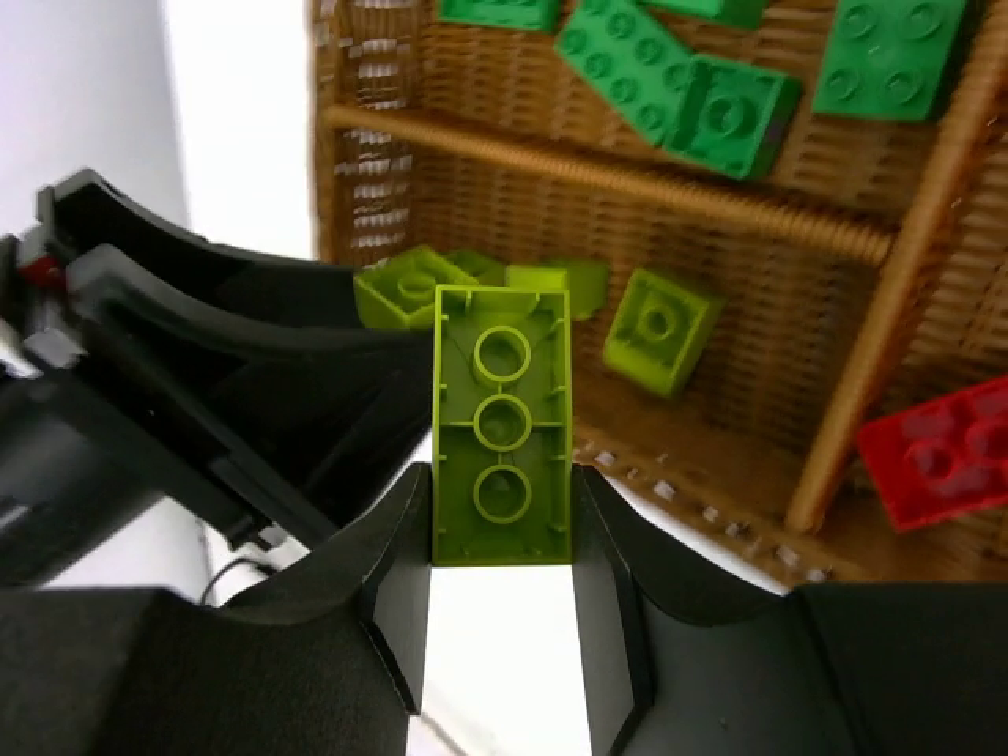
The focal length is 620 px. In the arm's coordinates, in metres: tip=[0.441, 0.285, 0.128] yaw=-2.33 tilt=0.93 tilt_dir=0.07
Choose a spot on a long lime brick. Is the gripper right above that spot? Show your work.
Long lime brick: pixel (501, 426)
Where the gripper would land: (503, 475)
Error right in the image ≈ 0.002 m
Error up in the image ≈ 0.014 m
Image right, in the arm's axes = (cos(yaw), sin(yaw)) = (cos(-2.33), sin(-2.33)) = (-0.688, -0.725)
Image up, in the arm's axes = (-sin(yaw), cos(yaw)) = (0.725, -0.688)
Move = error right × image right + error up × image up = 0.002 × (-0.688, -0.725) + 0.014 × (0.725, -0.688) = (0.009, -0.011) m
Goal = tip + move = (0.441, 0.285) + (0.009, -0.011) = (0.450, 0.274) m
Length of the move = √(0.009² + (-0.011)²) = 0.014 m
Lined up (within 0.02 m)? 0.014 < 0.02, so yes
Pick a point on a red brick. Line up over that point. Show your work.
Red brick: pixel (945, 457)
Where the gripper would land: (503, 475)
Error right in the image ≈ 0.073 m
Error up in the image ≈ -0.005 m, after correcting for the viewing angle (in raw pixels, the point is above the landing spot)
Image right, in the arm's axes = (cos(yaw), sin(yaw)) = (cos(-2.33), sin(-2.33)) = (-0.688, -0.725)
Image up, in the arm's axes = (-sin(yaw), cos(yaw)) = (0.725, -0.688)
Move = error right × image right + error up × image up = 0.073 × (-0.688, -0.725) + (-0.005) × (0.725, -0.688) = (-0.054, -0.049) m
Goal = tip + move = (0.441, 0.285) + (-0.054, -0.049) = (0.387, 0.236) m
Length of the move = √((-0.054)² + (-0.049)²) = 0.073 m
Lined up to begin with (within 0.02 m)? 0.073 ≥ 0.02, so no
